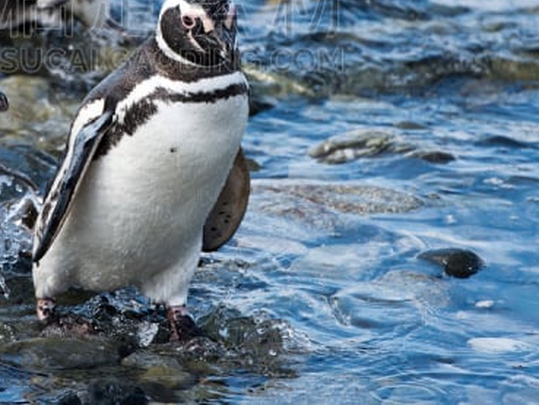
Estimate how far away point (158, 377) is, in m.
9.758
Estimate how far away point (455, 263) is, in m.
11.094
